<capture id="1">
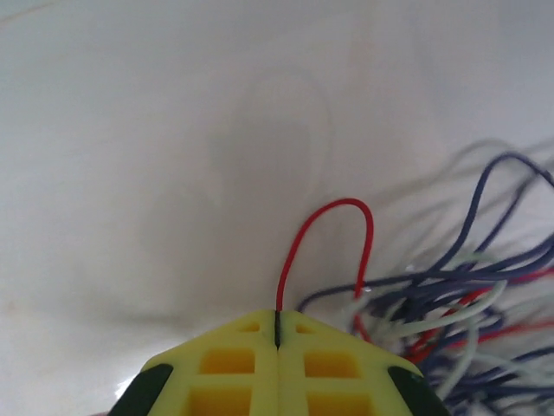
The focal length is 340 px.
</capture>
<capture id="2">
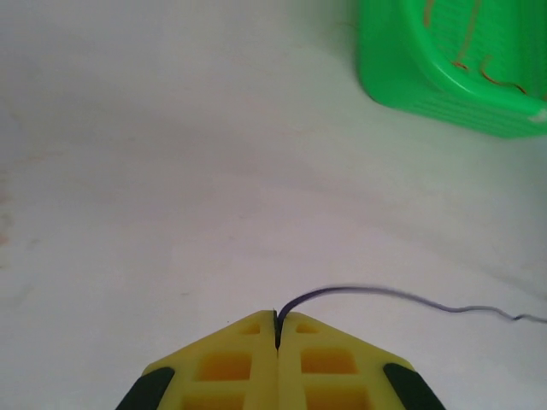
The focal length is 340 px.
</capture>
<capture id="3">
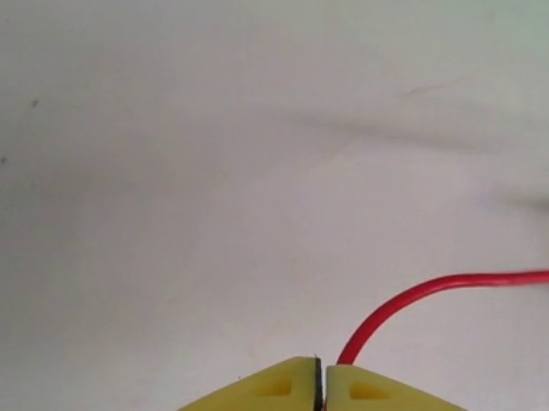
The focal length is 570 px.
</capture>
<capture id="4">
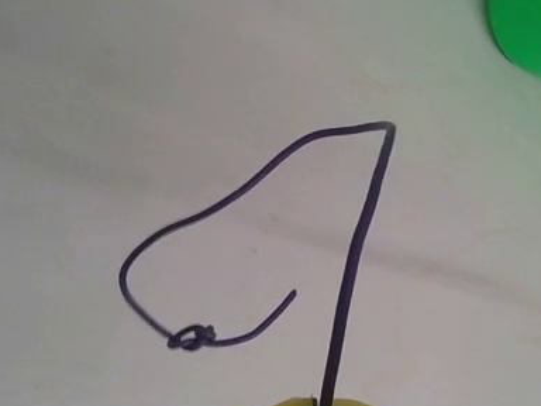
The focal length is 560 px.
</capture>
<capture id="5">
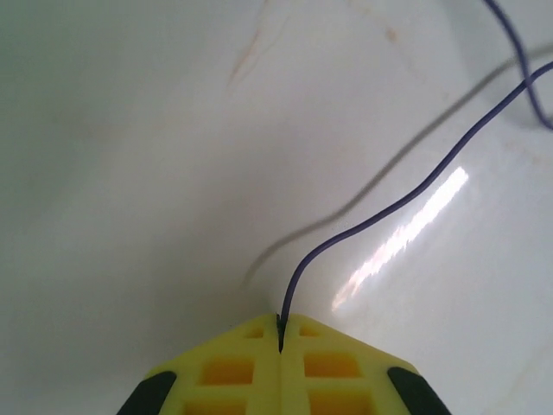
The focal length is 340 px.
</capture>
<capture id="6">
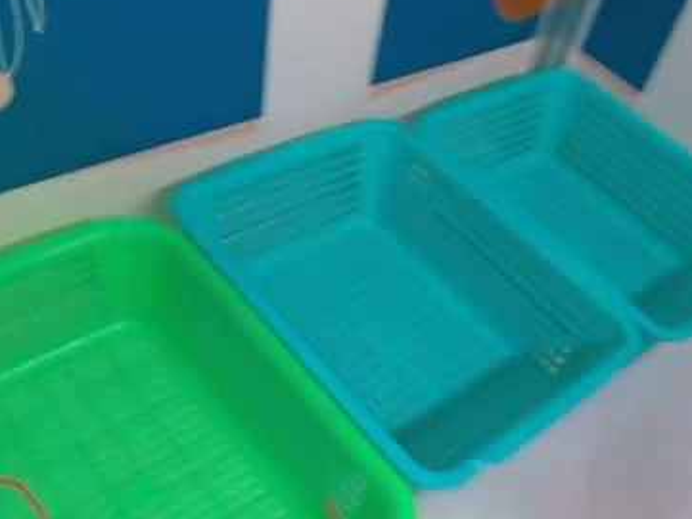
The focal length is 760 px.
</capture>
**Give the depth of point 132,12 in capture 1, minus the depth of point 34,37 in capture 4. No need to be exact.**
-11 cm

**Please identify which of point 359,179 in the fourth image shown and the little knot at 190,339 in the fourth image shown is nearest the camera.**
the little knot at 190,339 in the fourth image shown

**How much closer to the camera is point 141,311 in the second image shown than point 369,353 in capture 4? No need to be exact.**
4 cm

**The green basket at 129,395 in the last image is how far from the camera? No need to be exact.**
62 cm

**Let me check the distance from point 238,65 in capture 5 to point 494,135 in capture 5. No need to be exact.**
8 cm

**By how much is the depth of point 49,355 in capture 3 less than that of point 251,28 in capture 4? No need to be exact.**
8 cm

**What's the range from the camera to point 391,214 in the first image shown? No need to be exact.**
10 cm

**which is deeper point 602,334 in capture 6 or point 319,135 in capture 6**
point 319,135 in capture 6

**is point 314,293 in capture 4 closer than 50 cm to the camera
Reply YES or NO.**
YES

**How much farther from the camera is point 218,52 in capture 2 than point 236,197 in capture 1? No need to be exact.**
15 cm

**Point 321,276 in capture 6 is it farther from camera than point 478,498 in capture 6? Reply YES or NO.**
YES

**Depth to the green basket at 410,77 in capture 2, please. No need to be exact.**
22 cm

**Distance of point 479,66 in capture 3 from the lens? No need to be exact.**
21 cm

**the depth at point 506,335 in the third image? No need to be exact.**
21 cm

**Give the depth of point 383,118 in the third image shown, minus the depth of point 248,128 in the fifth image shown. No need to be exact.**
10 cm

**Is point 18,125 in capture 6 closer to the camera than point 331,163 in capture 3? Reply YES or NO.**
NO

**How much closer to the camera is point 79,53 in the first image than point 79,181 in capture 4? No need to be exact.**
11 cm

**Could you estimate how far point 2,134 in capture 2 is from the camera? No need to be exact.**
19 cm

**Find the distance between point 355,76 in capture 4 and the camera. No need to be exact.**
25 cm

